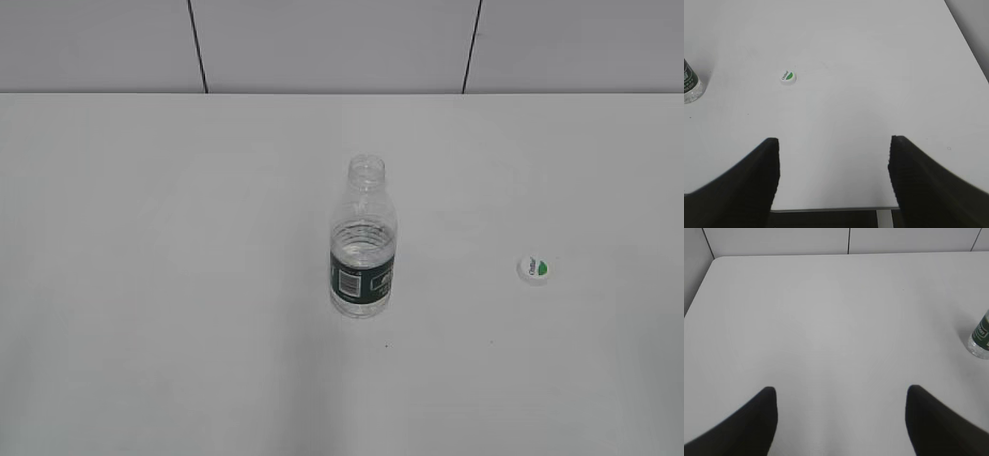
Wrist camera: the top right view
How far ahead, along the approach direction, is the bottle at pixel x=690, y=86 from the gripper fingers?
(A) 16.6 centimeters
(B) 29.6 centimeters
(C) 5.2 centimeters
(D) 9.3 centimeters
B
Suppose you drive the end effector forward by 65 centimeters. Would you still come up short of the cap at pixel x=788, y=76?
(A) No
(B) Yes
A
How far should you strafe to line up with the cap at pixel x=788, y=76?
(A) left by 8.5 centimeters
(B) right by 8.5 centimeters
A
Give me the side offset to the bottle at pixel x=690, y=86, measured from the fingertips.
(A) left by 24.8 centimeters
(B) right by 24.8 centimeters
A
